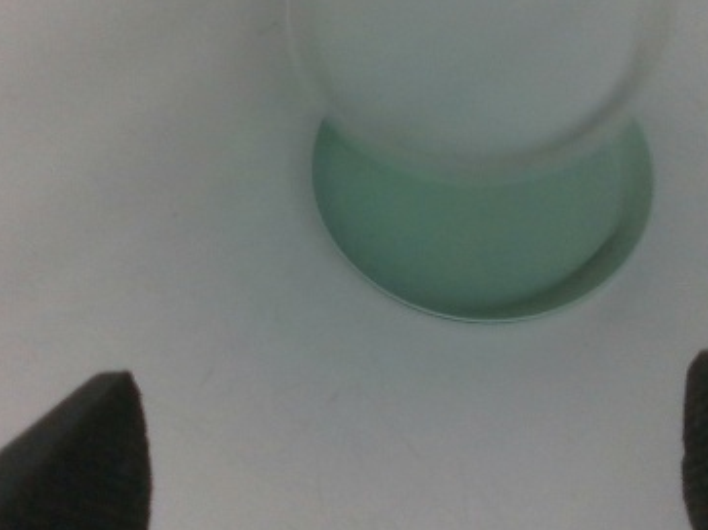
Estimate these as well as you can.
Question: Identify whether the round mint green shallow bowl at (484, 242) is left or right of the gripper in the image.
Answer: Right.

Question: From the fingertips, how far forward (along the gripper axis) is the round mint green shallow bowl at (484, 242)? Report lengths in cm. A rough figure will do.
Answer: 33 cm.

